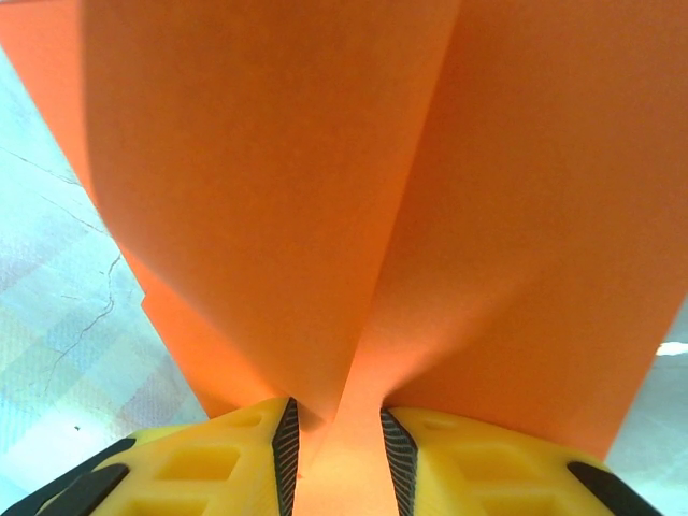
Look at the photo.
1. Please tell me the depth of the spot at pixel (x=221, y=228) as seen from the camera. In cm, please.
approximately 7.2 centimeters
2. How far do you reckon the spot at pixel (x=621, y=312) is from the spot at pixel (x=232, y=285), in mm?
approximately 62 millimeters
